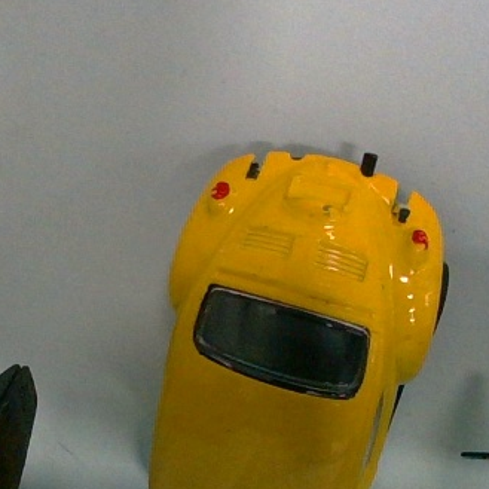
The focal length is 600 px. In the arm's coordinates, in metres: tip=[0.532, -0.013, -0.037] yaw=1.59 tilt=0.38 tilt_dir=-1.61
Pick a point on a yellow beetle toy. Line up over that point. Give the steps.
Yellow beetle toy: pixel (293, 372)
Spot straight below the gripper: (262, 369)
Offset right in the picture: about 0.007 m
Offset up in the picture: about 0.010 m
Picture right, in the arm's axes = (cos(yaw), sin(yaw)) = (cos(1.59), sin(1.59)) = (-0.019, 1.000)
Picture up, in the arm's axes = (-sin(yaw), cos(yaw)) = (-1.000, -0.019)
Move = offset right * picture right + offset up * picture up = 0.007 * (-0.019, 1.000) + 0.010 * (-1.000, -0.019) = (-0.010, 0.007) m
Goal = tip + move = (0.532, -0.013) + (-0.010, 0.007) = (0.522, -0.006) m
Distance to move = sqrt((-0.010)^2 + 0.007^2) = 0.012 m
Lined up to begin with (within 0.02 m)? 0.012 < 0.02, so yes
